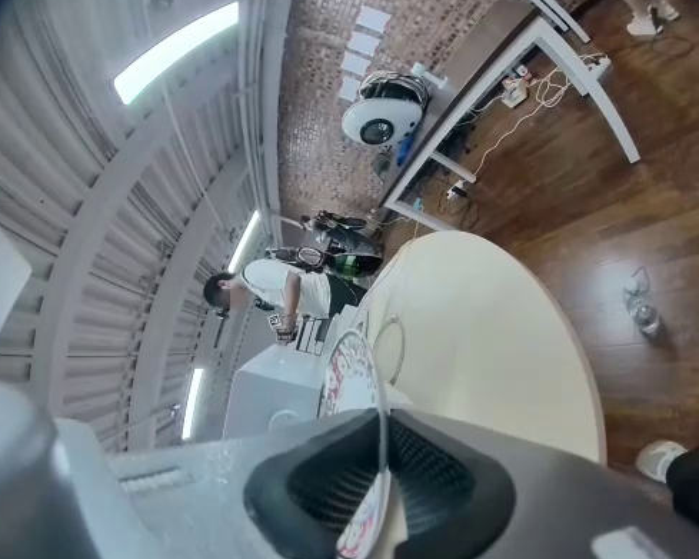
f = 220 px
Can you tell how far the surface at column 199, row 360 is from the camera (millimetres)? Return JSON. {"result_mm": 3776}
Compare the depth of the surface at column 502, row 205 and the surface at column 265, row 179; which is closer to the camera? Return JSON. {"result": "surface at column 502, row 205"}
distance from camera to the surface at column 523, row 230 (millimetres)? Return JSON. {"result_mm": 962}
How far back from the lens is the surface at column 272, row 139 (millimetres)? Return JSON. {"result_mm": 3143}
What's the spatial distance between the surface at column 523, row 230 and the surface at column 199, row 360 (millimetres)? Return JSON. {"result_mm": 5174}
